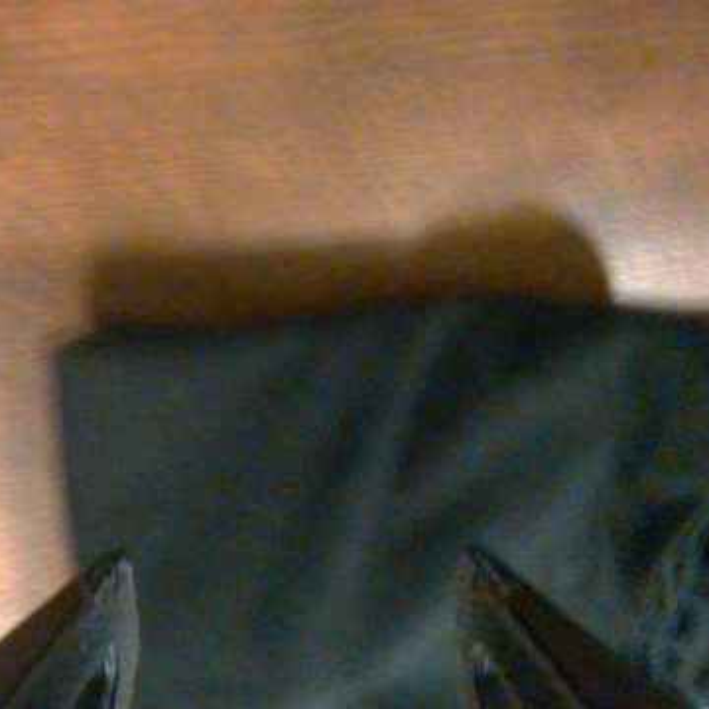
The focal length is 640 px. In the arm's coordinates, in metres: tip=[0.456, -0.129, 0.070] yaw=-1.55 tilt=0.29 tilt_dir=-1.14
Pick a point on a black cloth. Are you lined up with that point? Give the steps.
Black cloth: pixel (418, 491)
Where the gripper would land: (220, 391)
Offset right in the image ≈ 0.056 m
Offset up in the image ≈ -0.035 m
Image right, in the arm's axes = (cos(yaw), sin(yaw)) = (cos(-1.55), sin(-1.55)) = (0.021, -1.000)
Image up, in the arm's axes = (-sin(yaw), cos(yaw)) = (1.000, 0.021)
Move = offset right × image right + offset up × image up = 0.056 × (0.021, -1.000) + (-0.035) × (1.000, 0.021) = (-0.034, -0.057) m
Goal = tip + move = (0.456, -0.129) + (-0.034, -0.057) = (0.422, -0.186) m
Distance to move = √((-0.034)² + (-0.057)²) = 0.066 m
Lined up (within 0.02 m)? 0.066 ≥ 0.02, so no
